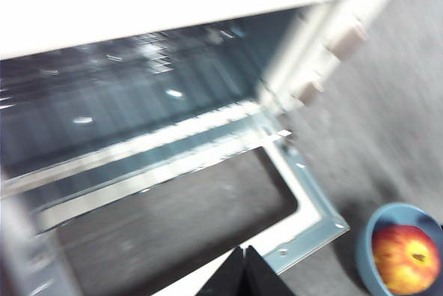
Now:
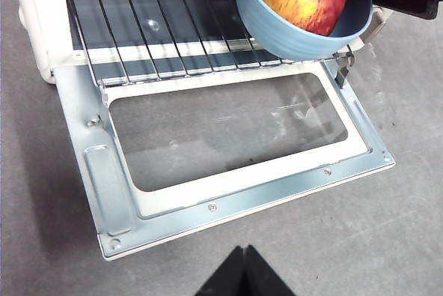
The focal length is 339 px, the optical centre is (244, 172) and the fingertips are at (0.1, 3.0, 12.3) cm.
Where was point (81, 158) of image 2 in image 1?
out of view
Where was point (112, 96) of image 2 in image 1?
[54, 221]
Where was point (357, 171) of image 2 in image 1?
[313, 245]
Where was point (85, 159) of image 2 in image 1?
out of view
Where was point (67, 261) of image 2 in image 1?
out of view
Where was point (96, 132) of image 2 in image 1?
[41, 267]
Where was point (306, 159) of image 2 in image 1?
[264, 240]
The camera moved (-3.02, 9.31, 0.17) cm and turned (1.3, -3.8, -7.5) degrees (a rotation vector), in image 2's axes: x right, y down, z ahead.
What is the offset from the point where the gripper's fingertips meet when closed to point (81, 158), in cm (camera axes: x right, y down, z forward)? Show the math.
Match in image 1: out of view, so can't triangulate
Depth ≈ 25.6 cm
Right of the camera = (x - centre x) * depth / focal length = (81 - 244) * 25.6 / 339 = -12.3 cm
Down from the camera = (y - centre y) * depth / focal length = (158 - 172) * 25.6 / 339 = -1.1 cm
Offset = (right, down, depth) - fingertips = (-12.3, -1.1, 25.6) - (0.1, 3.0, 12.3) = (-12.4, -4.1, 13.3) cm
Would closing now pinch that exact spot? no
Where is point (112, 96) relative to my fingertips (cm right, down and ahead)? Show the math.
Match in image 1: (54, 221)
Lens distortion: small
With the camera's turn undone = (54, 221) rotated by (-1.3, 3.8, 7.5) degrees = (77, 204)
Shift in y = 204 - 96 = 108 px
Pixels from centre = 204 - 172 = 32 px
Depth = (focal length * move down - pixels from centre * move ahead) / shift = (339 * 9.31 - 32 * 0.17) / 108 = (3156.09 - 5.44) / 108 = 3150.65 / 108 = 29.2 cm
Right of the camera = (x - centre x) * depth / focal length = (112 - 244) * 29.2 / 339 = -11.4 cm
Down from the camera = (y - centre y) * depth / focal length = (96 - 172) * 29.2 / 339 = -6.5 cm
Offset = (right, down, depth) - fingertips = (-11.4, -6.5, 29.2) - (0.1, 3.0, 12.3) = (-11.5, -9.5, 16.9) cm
Would closing now pinch that exact spot? no
